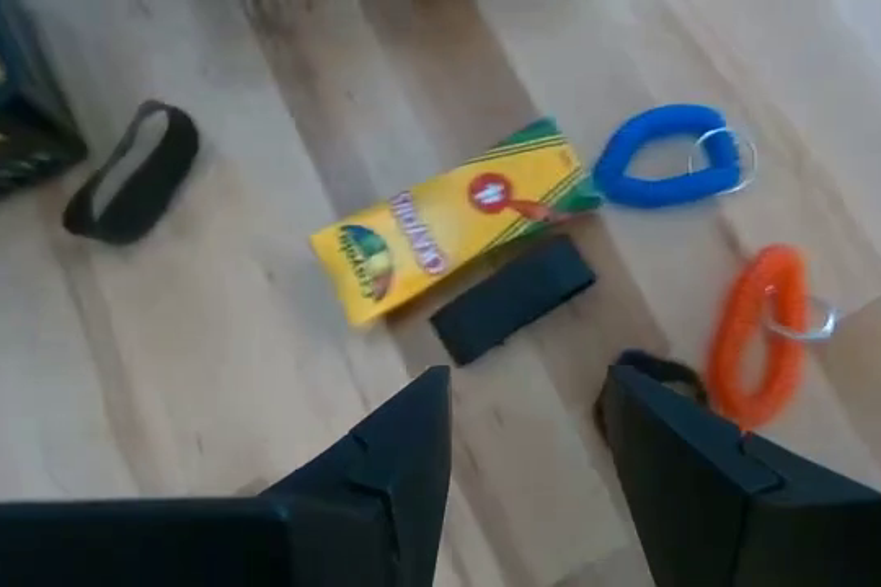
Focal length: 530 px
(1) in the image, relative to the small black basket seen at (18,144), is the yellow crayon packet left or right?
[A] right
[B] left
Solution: [A] right
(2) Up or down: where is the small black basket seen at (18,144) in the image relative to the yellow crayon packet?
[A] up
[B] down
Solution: [A] up
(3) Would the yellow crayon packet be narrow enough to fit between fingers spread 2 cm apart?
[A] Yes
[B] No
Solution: [B] No
